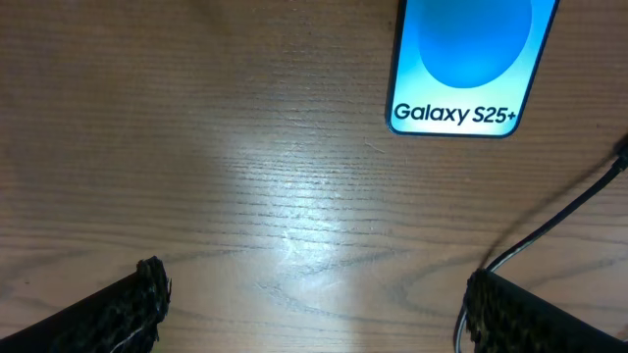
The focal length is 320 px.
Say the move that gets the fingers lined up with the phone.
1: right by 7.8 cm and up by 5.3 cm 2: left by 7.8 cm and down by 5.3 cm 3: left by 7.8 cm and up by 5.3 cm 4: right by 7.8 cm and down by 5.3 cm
1: right by 7.8 cm and up by 5.3 cm
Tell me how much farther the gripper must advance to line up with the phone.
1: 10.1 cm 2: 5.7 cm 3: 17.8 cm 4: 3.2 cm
1: 10.1 cm
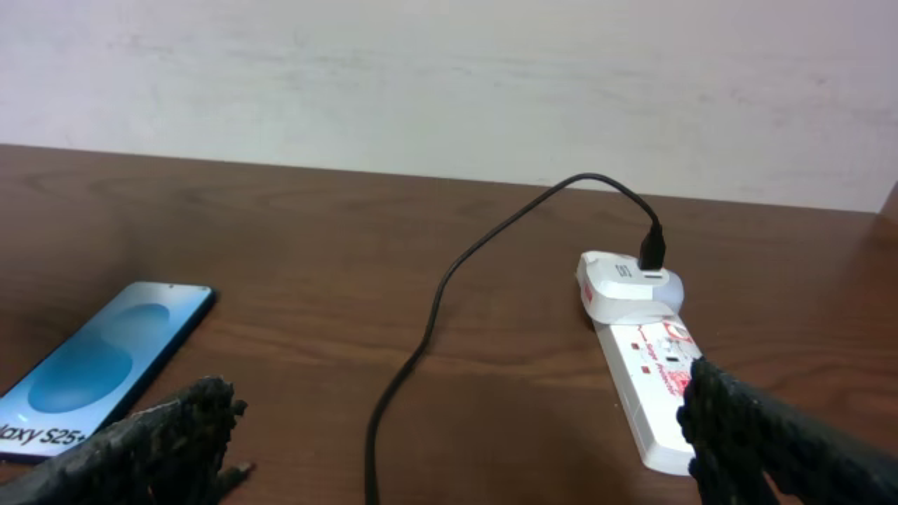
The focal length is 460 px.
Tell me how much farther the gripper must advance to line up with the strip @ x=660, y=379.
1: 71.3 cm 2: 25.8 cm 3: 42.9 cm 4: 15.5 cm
4: 15.5 cm
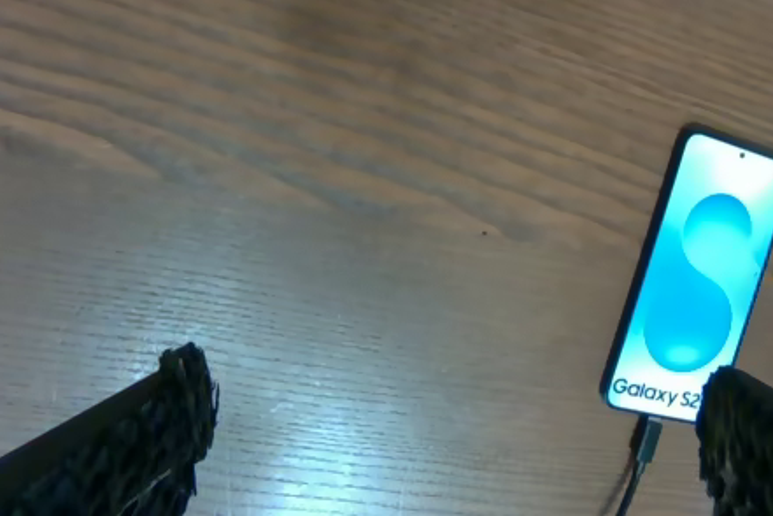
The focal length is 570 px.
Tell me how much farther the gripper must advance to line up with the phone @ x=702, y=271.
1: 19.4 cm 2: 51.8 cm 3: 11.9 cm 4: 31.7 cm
1: 19.4 cm
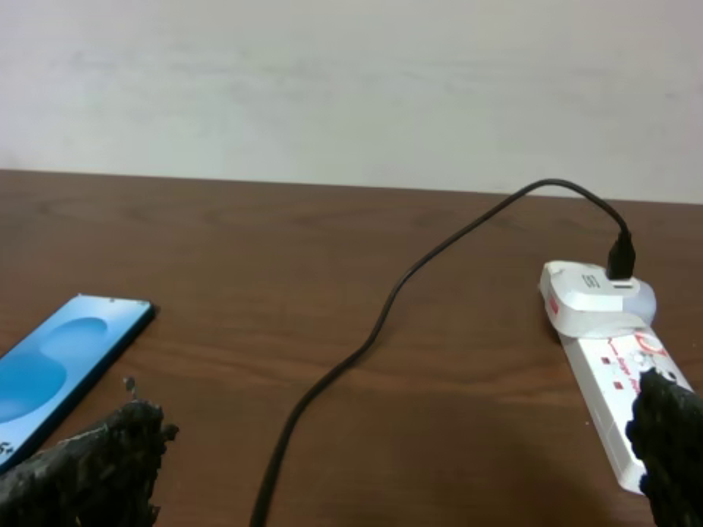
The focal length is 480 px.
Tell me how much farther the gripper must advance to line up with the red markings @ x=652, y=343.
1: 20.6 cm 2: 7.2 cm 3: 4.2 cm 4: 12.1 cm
1: 20.6 cm
